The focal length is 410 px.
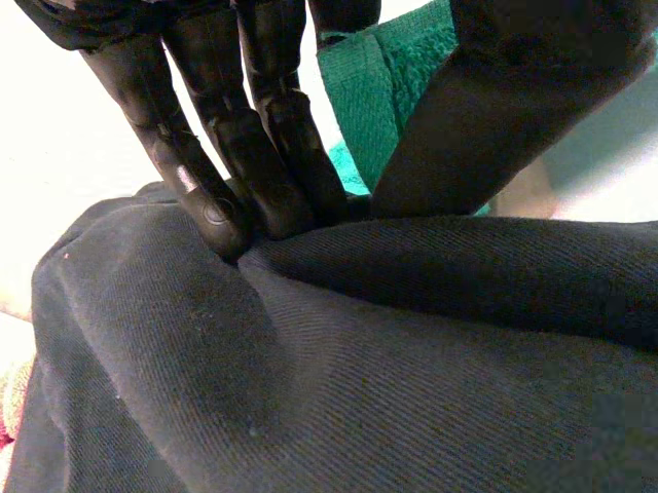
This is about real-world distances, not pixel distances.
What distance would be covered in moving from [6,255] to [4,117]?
163 millimetres

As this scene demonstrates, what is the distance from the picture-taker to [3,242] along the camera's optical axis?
0.471 metres

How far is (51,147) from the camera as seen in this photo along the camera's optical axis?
1.475 feet

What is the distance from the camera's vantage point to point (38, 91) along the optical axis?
424 mm

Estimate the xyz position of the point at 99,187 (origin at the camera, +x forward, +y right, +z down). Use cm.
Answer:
(48.7, -28.0, -7.6)

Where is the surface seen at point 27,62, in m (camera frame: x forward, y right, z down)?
(0.411, -0.311, -0.193)

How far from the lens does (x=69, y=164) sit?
46.4cm

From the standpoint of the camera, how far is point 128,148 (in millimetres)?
483

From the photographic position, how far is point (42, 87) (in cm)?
42.4

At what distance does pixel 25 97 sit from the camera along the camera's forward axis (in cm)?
42.1

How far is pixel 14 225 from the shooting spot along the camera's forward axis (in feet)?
1.535

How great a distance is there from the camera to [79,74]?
0.433 meters

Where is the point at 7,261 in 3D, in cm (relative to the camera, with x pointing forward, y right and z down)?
(48.1, -38.8, 1.4)
